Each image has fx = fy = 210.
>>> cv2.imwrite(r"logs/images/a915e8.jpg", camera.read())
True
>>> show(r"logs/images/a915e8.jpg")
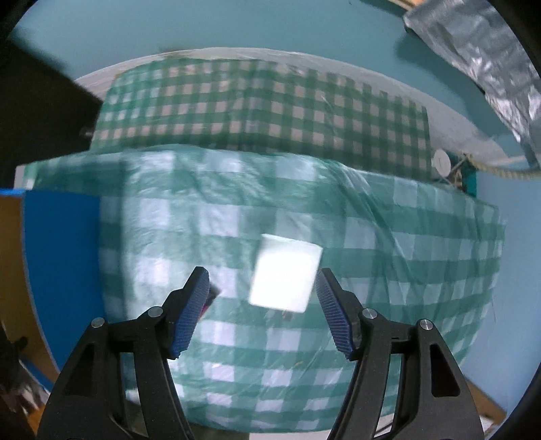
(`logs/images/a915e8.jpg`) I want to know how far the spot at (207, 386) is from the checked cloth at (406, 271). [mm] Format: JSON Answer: {"result_mm": 274}
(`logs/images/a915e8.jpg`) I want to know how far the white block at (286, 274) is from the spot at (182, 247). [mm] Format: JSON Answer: {"result_mm": 100}
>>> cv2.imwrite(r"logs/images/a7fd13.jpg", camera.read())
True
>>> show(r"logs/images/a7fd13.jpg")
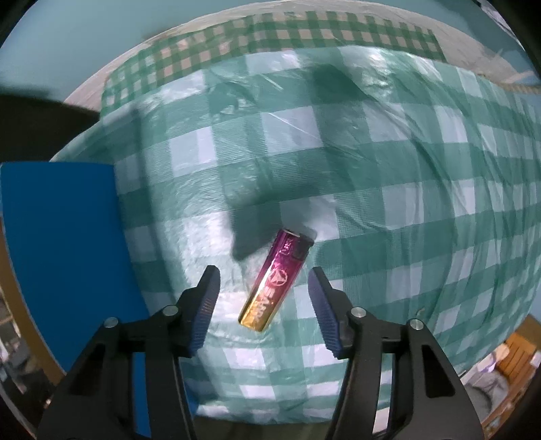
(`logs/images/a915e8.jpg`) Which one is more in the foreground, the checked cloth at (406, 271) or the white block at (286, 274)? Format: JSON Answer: {"result": "white block"}
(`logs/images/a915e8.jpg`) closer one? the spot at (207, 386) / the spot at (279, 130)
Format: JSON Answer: {"result": "spot at (207, 386)"}
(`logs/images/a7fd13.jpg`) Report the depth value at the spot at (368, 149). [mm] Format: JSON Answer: {"result_mm": 116}
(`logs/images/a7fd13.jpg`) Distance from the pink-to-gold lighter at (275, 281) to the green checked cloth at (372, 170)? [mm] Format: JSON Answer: {"result_mm": 95}
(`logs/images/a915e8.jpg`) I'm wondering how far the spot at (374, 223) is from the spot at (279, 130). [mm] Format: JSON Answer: {"result_mm": 401}
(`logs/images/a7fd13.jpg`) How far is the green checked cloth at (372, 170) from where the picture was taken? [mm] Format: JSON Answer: {"result_mm": 118}
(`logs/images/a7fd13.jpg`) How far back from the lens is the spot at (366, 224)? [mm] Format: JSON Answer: {"result_mm": 124}
